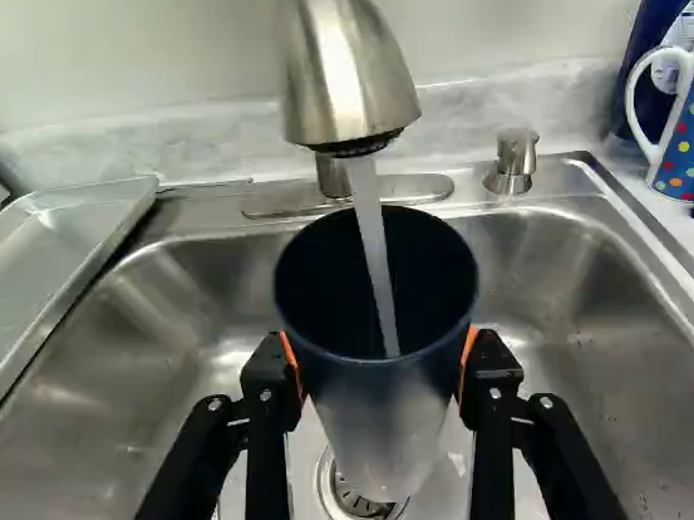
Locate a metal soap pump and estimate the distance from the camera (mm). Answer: <513, 161>, 318 millimetres
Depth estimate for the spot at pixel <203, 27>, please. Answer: 355 millimetres
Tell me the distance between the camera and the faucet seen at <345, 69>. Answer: 96 millimetres
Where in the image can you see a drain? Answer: <355, 508>
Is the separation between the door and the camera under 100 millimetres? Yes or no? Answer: no door in view
